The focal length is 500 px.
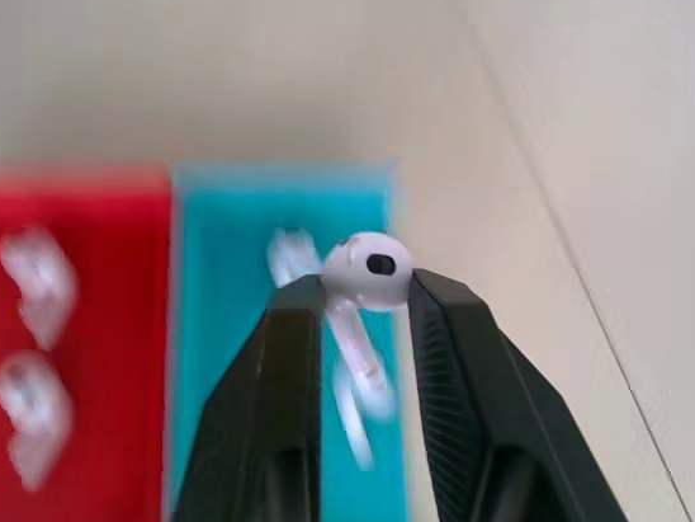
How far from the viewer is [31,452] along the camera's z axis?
0.578 ft

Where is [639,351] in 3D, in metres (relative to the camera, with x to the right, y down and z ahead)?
(0.136, 0.042, 0.235)

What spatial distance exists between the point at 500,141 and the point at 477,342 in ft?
0.661

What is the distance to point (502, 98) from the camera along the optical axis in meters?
0.254

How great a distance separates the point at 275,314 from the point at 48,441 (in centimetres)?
15.2

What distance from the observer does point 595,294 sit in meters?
0.238

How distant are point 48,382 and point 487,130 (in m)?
0.221

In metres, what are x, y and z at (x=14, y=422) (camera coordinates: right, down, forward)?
(-0.120, 0.058, 0.178)

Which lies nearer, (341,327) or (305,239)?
(341,327)

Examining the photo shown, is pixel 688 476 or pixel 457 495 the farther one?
pixel 688 476

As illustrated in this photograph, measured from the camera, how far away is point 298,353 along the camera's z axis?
2.67 inches

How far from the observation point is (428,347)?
0.081 m

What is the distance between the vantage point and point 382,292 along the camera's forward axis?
9.6 centimetres

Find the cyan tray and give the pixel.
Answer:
(213,337)

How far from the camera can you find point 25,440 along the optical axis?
0.580 feet

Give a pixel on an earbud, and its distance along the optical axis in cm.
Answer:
[367, 272], 9.7 cm

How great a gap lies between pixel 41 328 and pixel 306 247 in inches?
4.12

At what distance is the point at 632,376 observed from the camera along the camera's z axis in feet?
0.759
